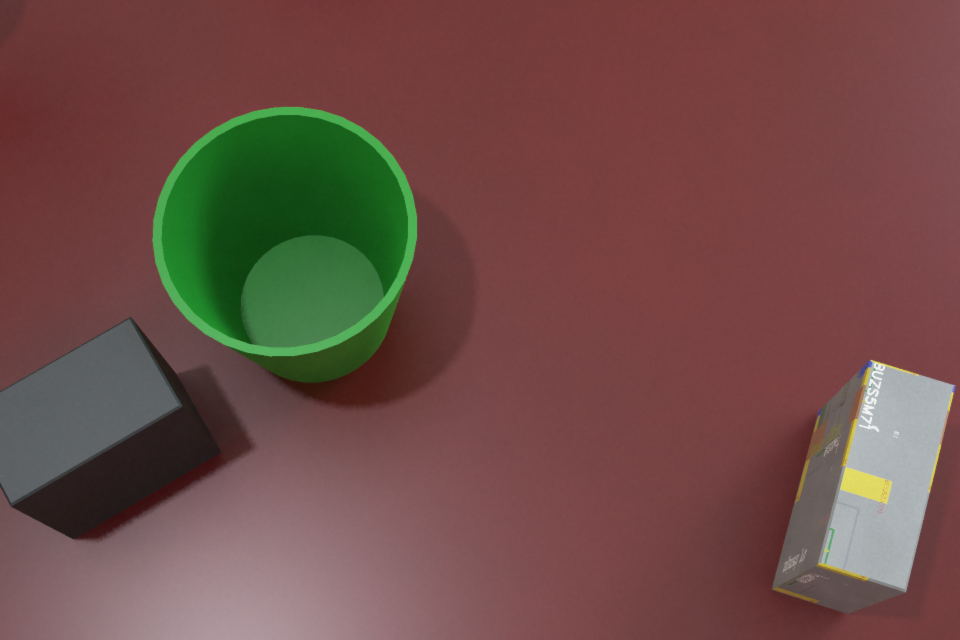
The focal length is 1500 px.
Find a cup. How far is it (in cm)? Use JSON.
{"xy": [288, 240], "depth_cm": 59.8}
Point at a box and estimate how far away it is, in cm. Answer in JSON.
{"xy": [97, 432], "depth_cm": 49.7}
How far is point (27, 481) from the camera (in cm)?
49.3
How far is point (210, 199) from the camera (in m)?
0.54
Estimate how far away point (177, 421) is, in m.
0.51
